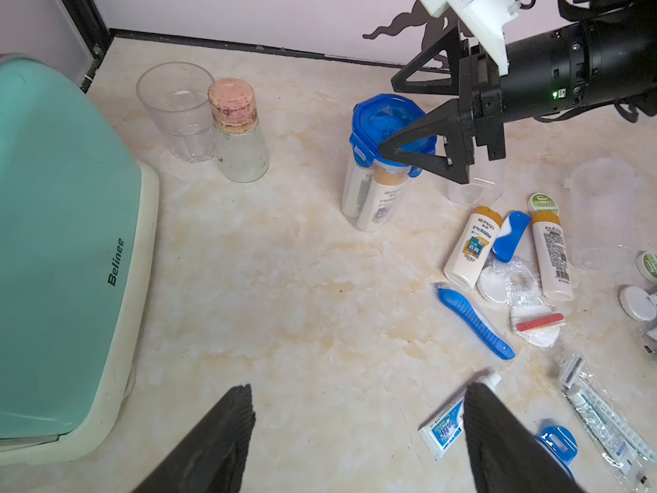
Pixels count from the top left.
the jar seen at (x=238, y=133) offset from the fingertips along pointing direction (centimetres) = 29.7
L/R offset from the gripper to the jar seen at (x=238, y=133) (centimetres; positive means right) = -13.1
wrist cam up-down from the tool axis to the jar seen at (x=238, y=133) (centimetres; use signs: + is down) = -1.8
